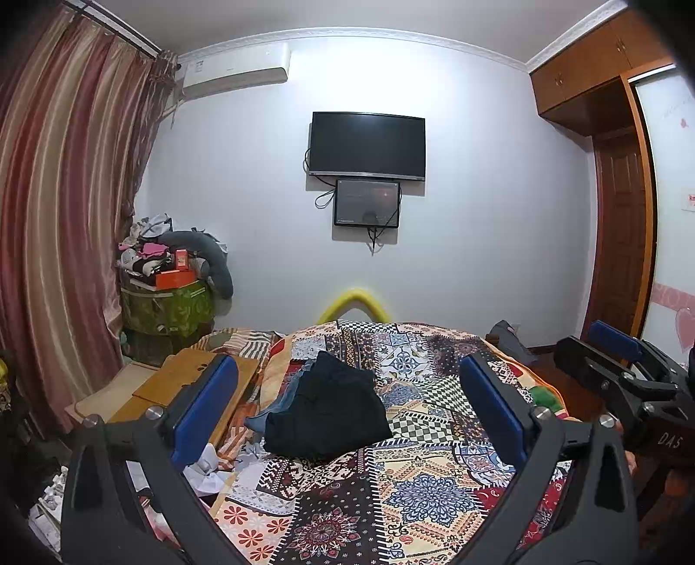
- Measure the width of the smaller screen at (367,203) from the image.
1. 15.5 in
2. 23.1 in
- 1.
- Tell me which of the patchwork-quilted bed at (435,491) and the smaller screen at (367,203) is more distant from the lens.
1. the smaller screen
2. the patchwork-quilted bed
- 1.
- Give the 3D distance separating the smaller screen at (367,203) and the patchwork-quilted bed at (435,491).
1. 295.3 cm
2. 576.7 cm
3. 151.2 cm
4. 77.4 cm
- 3.
